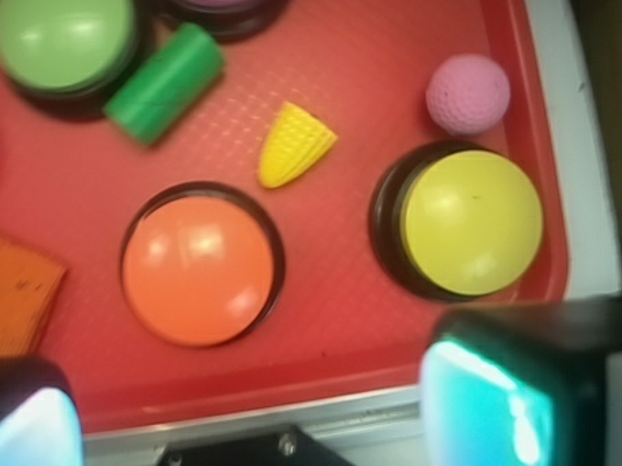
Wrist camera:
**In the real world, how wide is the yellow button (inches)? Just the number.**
3

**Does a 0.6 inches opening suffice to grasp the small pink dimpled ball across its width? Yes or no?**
no

